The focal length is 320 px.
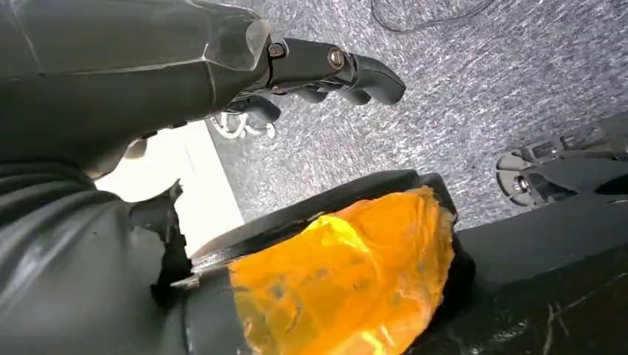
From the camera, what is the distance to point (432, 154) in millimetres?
581

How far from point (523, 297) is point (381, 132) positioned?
1.882 feet

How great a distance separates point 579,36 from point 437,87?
19.1 cm

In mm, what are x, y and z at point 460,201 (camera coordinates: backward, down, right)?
(-578, 33, 251)

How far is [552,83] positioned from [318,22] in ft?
1.409

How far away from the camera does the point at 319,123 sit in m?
0.727

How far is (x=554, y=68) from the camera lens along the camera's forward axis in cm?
43.1

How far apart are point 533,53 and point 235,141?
0.753 meters

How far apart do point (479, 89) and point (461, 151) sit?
0.106m

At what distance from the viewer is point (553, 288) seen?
0.080 m

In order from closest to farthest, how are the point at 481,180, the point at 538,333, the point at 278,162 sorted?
1. the point at 538,333
2. the point at 481,180
3. the point at 278,162

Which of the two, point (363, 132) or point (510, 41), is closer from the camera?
point (510, 41)

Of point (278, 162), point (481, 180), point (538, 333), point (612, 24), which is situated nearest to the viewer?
point (538, 333)

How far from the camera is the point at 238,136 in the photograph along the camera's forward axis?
0.933 meters

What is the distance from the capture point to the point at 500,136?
50.1 cm

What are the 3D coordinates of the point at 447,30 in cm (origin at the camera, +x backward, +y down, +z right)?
(-49.9, -24.1, 19.8)

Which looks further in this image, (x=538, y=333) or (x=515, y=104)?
(x=515, y=104)

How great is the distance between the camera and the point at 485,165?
1.737 feet

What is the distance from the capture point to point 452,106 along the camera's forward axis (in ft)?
1.741

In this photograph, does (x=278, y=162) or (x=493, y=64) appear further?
(x=278, y=162)

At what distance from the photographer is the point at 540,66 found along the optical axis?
43.9cm

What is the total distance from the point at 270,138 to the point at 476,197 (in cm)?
52.1

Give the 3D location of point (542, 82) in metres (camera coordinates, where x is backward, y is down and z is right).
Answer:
(-0.444, -0.142, 0.310)
